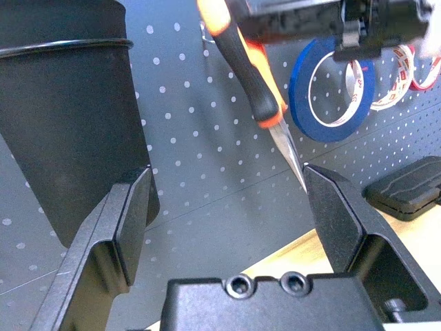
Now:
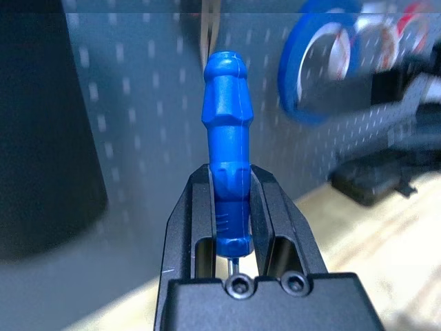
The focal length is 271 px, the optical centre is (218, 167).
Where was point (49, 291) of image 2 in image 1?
hidden
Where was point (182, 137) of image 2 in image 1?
[215, 156]
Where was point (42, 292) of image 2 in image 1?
hidden
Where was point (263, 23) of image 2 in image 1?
[278, 56]
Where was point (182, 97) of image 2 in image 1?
[214, 121]
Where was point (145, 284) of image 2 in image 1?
hidden
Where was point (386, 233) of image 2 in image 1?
[430, 246]
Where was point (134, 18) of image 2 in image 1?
[173, 63]
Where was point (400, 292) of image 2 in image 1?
out of view
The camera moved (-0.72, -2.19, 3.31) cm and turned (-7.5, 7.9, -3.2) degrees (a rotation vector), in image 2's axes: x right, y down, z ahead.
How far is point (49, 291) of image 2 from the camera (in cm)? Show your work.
Match in image 1: hidden, so can't triangulate
Estimated depth ≈ 22.6 cm
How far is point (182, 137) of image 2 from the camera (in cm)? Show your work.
Match in image 1: (215, 156)
Lens distortion: small
Without the rotation = (215, 156) rotated by (7.5, -7.9, 3.2) degrees = (179, 118)
Parallax in y = 118 - 137 = -19 px
Pixels from centre = 118 - 167 = -49 px
Depth = (focal length * move down - pixels from centre * move ahead) / parallax = (271 * (-2.19) - (-49) * 3.31) / (-19) = (-593.49 - (-162.19)) / (-19) = -431.3 / (-19) = 22.7 cm
